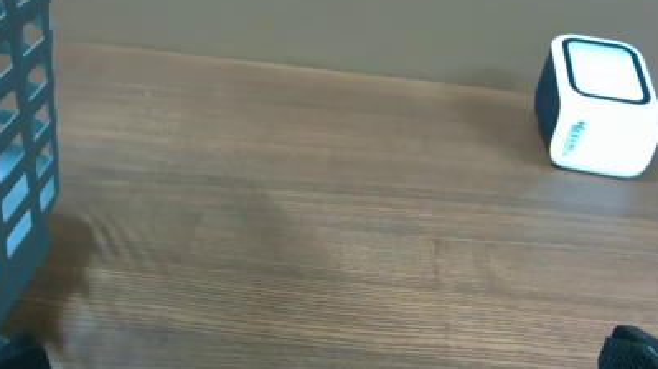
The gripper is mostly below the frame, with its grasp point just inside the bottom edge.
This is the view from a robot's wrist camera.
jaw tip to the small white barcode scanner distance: 43.3 cm
